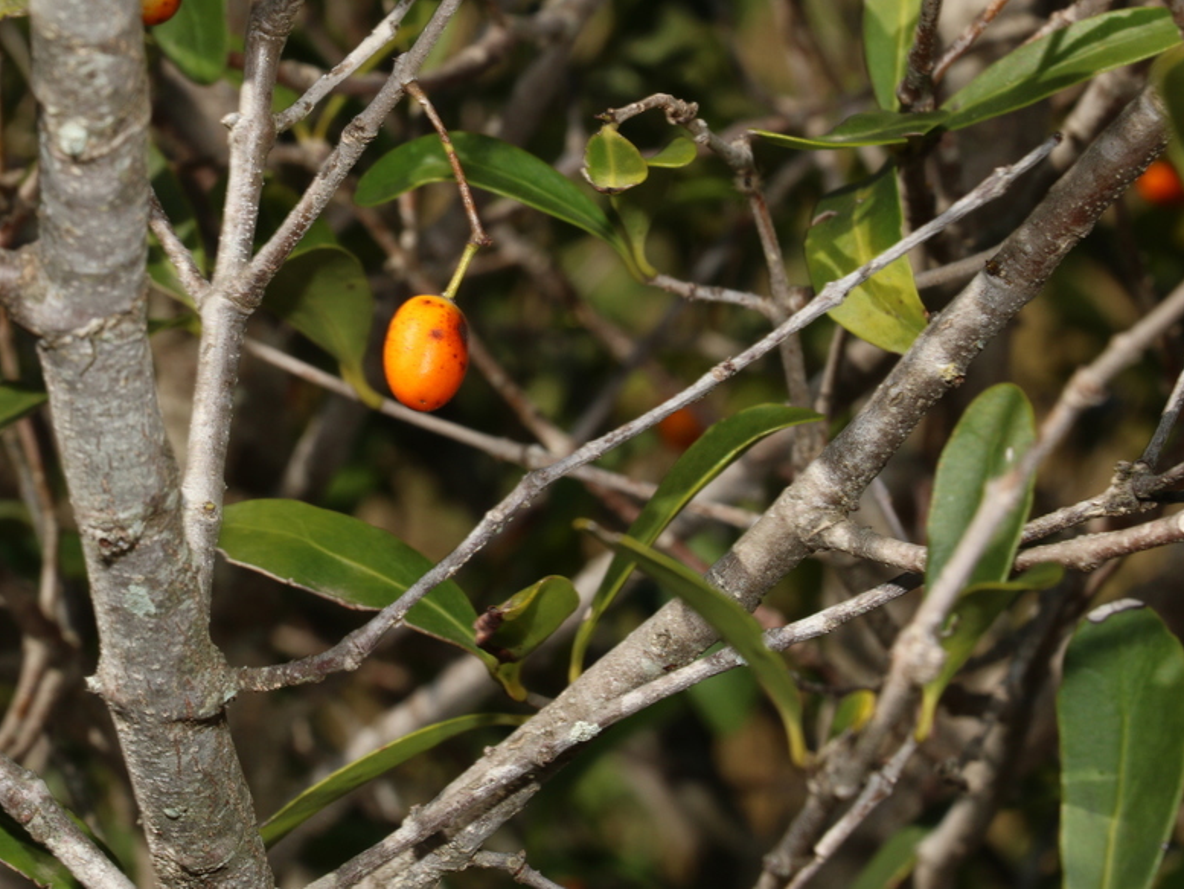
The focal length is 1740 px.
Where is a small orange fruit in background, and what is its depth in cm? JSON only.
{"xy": [425, 353], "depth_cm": 25.4}
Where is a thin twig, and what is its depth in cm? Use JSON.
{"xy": [613, 438], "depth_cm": 21.4}
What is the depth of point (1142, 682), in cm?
23.2
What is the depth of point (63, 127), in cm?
18.1
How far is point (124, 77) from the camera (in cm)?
18.1
